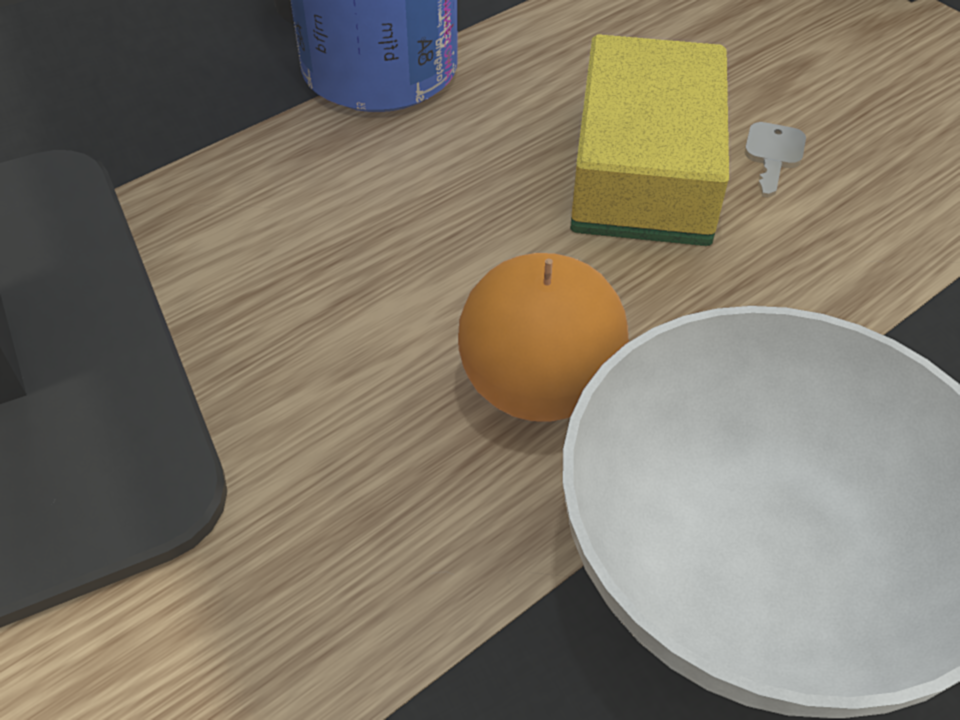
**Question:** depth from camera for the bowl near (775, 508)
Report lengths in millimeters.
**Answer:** 350 mm

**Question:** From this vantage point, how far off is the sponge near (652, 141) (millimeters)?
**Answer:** 420 mm

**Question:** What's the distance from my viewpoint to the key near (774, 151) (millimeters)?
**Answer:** 471 mm

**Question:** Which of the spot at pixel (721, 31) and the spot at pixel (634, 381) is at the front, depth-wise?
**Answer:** the spot at pixel (634, 381)

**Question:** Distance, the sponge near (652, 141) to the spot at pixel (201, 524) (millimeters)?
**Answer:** 230 mm

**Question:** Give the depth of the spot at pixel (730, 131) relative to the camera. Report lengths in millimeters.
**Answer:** 485 mm

